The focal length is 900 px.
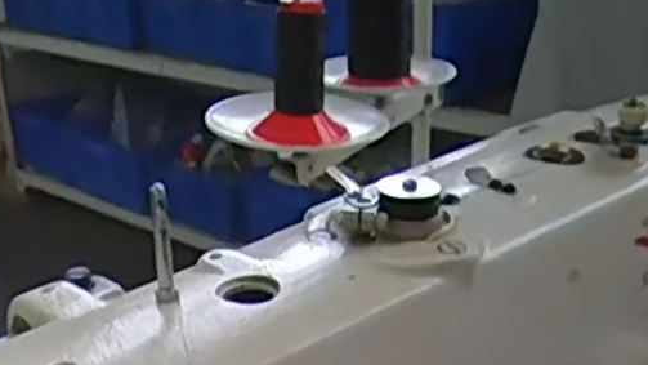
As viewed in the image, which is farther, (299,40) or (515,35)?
(515,35)

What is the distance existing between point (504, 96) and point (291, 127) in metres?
1.105

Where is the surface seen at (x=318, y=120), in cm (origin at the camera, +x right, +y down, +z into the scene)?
(-0.4, -4.2, 61.8)

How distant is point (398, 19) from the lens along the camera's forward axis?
2.271 ft

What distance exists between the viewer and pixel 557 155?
437mm

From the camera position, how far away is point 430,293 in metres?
0.323

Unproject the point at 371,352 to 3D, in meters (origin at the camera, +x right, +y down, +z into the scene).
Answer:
(0.017, 0.059, 0.317)

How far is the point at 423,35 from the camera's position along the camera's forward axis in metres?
0.774

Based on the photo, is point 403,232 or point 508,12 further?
point 508,12

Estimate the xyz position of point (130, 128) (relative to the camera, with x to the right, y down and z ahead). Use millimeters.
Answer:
(-563, -158, 2639)

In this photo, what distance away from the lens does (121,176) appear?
255.0 centimetres

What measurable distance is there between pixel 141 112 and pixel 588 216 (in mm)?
2320

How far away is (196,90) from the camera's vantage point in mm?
2472

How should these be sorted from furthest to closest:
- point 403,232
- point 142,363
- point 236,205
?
point 236,205 → point 403,232 → point 142,363

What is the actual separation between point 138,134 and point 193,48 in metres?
0.476

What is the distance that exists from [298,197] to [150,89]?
2.447ft

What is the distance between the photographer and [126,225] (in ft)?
8.572

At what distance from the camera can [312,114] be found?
2.000 feet

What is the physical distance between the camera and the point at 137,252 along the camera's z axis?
2.608 meters

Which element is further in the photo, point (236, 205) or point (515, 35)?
point (236, 205)

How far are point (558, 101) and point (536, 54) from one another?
9.6cm

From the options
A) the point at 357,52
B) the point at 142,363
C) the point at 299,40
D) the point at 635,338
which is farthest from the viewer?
the point at 357,52

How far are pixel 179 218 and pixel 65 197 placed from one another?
55.9 centimetres
